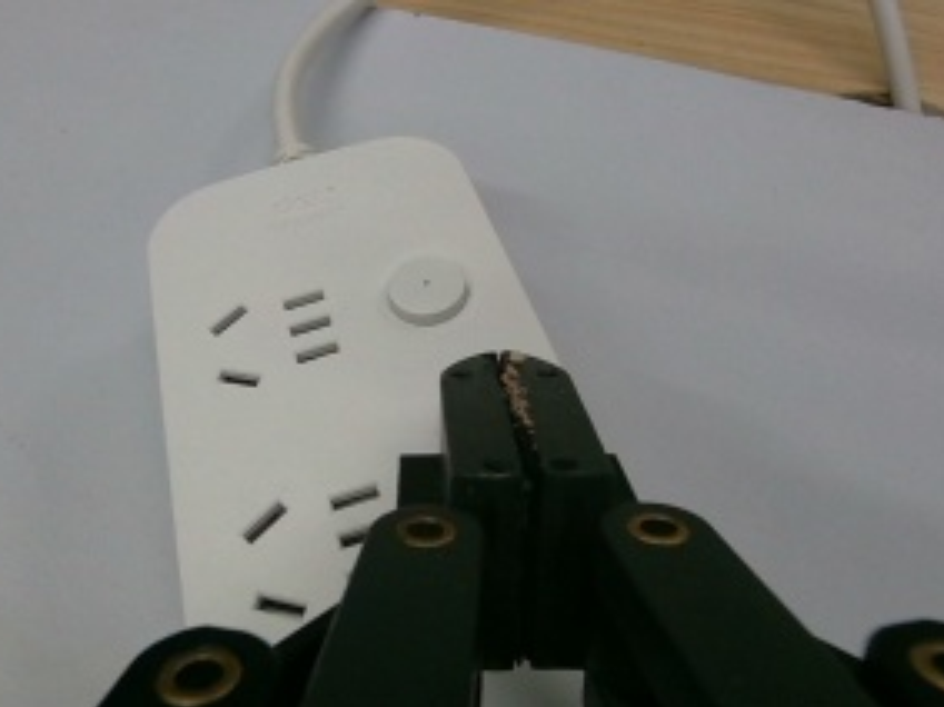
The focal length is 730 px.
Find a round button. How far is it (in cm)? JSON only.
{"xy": [431, 278], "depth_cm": 13.1}
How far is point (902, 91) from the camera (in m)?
0.22
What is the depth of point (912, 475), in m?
0.14
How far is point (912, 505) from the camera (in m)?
0.13
